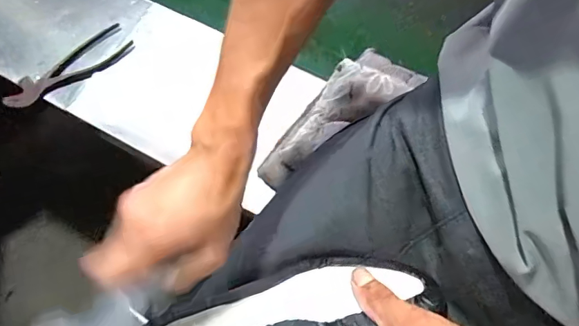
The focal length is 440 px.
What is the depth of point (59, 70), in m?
0.668
